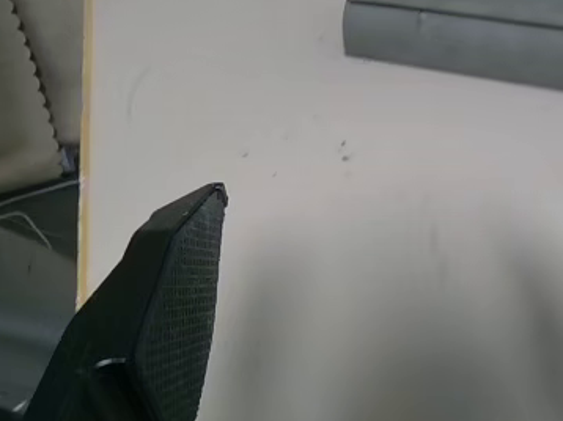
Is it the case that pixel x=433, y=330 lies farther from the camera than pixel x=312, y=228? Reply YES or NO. NO.
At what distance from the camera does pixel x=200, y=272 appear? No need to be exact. 12 centimetres.
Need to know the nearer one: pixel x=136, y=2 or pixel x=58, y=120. Pixel x=136, y=2.
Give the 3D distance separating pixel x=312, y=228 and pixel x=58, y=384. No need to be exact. 13 centimetres.
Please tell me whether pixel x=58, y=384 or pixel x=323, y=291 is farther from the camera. Pixel x=323, y=291.
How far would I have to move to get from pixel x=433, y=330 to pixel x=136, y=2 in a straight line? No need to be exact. 23 centimetres.
